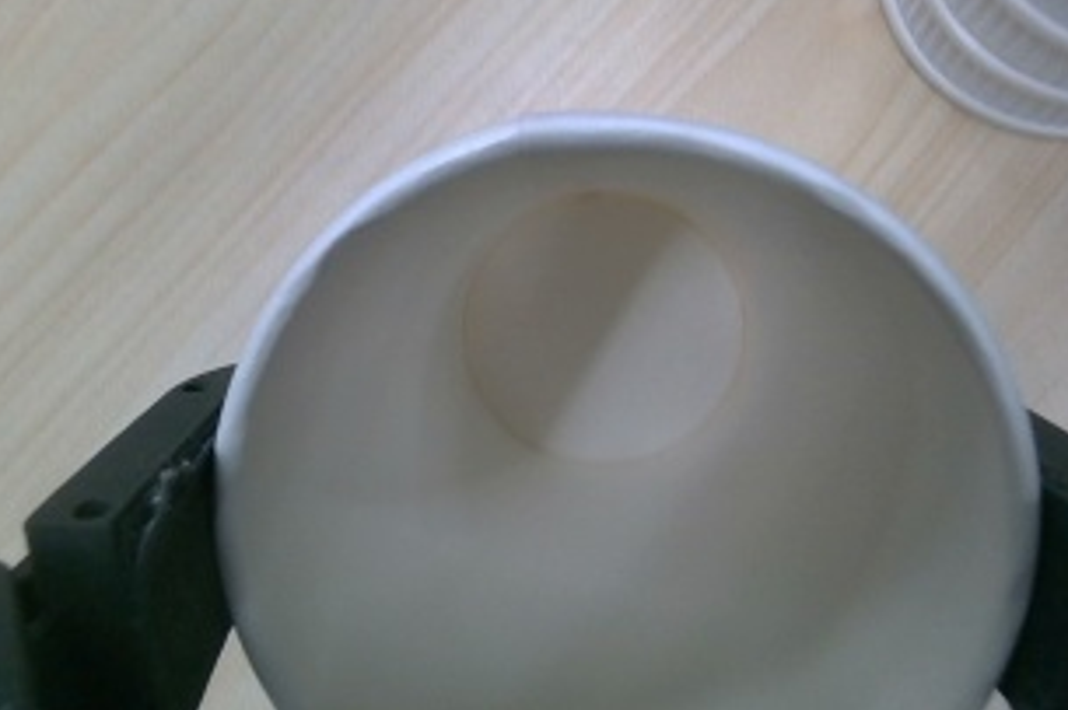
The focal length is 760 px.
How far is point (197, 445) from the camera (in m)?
0.076
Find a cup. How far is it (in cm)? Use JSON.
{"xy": [628, 477], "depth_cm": 14.3}
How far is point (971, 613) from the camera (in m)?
0.075
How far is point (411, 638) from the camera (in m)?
0.094
